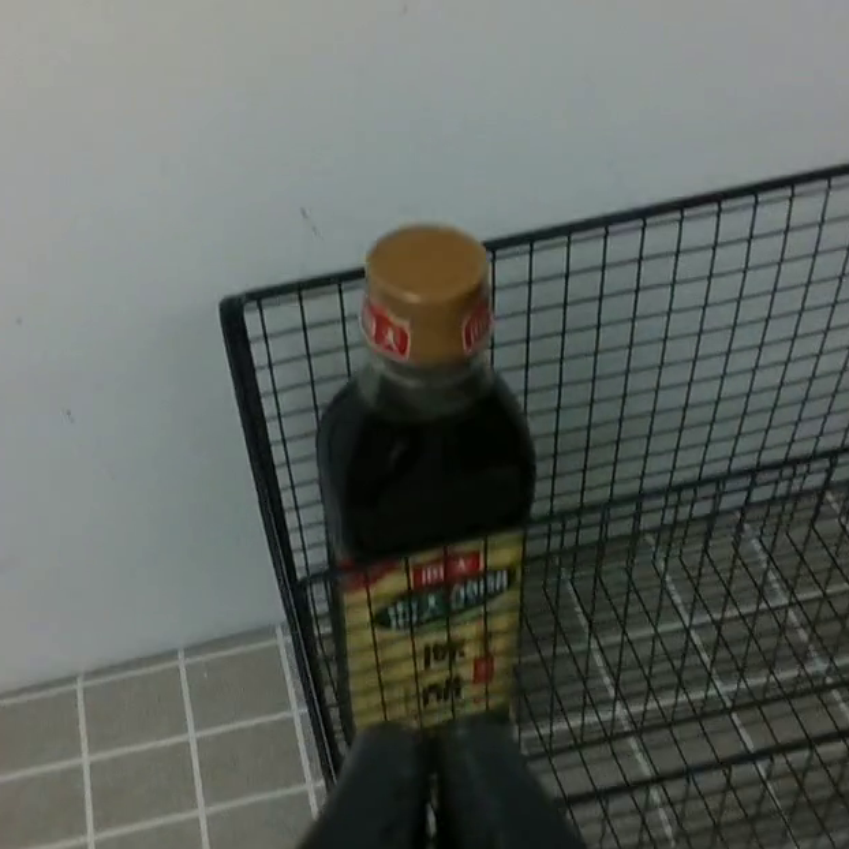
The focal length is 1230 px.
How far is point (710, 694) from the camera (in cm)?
56.1
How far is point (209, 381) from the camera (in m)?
0.450
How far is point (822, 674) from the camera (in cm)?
56.5
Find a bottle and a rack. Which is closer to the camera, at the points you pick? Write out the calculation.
Bottle: pixel (426, 441), depth ≈ 34.5 cm
Rack: pixel (831, 356), depth ≈ 52.5 cm
Compare the depths: 34.5 < 52.5
Answer: bottle
